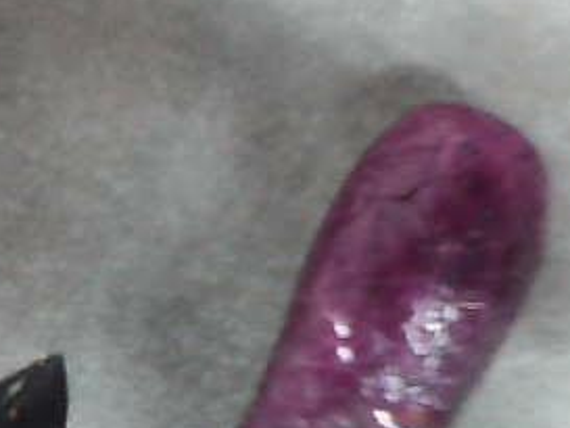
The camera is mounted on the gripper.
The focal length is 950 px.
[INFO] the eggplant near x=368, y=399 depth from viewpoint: 0.161 meters.
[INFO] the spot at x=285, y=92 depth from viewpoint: 0.197 meters.
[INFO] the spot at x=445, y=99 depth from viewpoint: 0.191 meters.
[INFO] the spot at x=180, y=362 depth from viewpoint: 0.208 meters.
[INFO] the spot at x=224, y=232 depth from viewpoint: 0.203 meters.
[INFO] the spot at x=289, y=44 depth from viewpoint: 0.195 meters.
